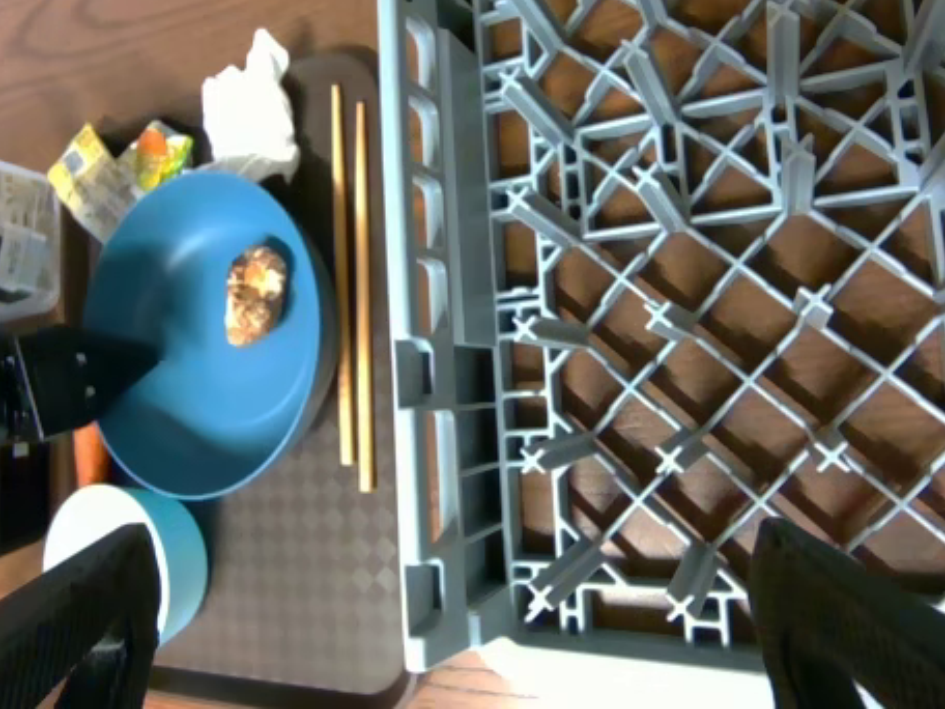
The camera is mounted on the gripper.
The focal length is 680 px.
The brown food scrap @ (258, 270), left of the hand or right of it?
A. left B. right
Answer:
A
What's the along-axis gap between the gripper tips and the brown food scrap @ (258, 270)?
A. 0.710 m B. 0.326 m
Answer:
B
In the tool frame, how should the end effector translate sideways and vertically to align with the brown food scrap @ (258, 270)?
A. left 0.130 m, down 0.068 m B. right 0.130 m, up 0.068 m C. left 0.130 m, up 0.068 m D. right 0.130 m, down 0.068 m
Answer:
A
